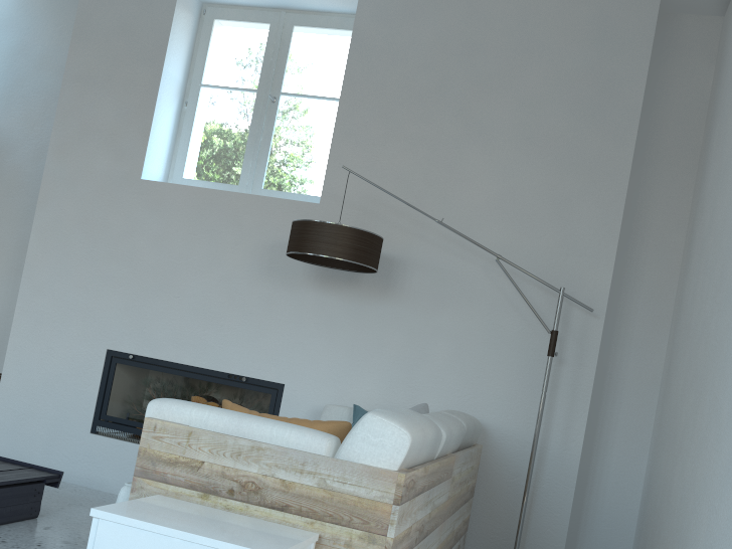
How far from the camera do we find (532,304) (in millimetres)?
4649

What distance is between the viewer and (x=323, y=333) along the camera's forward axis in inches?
192

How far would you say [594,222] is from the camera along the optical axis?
464 cm

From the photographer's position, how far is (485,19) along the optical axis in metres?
4.93

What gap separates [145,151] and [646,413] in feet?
10.5

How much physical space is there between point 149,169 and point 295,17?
4.23 ft

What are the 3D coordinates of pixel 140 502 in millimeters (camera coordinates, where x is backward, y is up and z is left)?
(-2387, -622, 617)

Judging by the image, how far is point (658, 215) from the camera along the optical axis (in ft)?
16.3

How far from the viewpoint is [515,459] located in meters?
4.55

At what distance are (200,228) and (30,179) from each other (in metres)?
1.66

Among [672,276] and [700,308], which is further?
[672,276]

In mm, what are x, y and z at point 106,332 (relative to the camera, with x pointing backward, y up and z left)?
(-5171, -339, 1525)

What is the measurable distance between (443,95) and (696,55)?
1413mm

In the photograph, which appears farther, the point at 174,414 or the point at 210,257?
the point at 210,257

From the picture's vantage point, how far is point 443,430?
3177 millimetres

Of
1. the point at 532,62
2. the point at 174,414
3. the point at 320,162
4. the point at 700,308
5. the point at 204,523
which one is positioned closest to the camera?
the point at 204,523

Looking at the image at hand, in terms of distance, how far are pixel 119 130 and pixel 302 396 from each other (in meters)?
1.97

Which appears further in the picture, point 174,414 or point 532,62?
point 532,62

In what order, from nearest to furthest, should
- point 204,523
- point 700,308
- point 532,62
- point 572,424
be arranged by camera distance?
point 204,523, point 700,308, point 572,424, point 532,62

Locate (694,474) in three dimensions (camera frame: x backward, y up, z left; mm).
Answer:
(-3013, -673, -1105)

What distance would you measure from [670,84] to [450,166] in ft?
4.33

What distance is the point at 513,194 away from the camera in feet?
15.6

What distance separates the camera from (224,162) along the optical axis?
18.1ft
